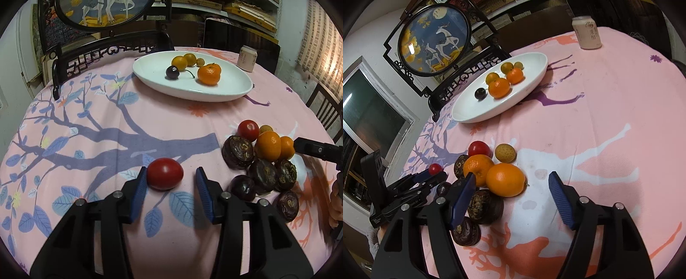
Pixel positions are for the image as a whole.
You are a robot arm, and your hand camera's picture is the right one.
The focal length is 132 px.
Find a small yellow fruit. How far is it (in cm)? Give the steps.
Position in the image: (505, 153)
Edges: (495, 152), (517, 154)
Size in the image = sqrt((517 - 495)^2 + (154 - 152)^2) = 22 px
Actual size ≈ 2.7 cm
Depth = focal length * actual size / size in the image = 132 * 2.7 / 22 = 16.2 cm
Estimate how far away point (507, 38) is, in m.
0.868
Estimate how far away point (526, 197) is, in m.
0.126
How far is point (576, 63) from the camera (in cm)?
21.6
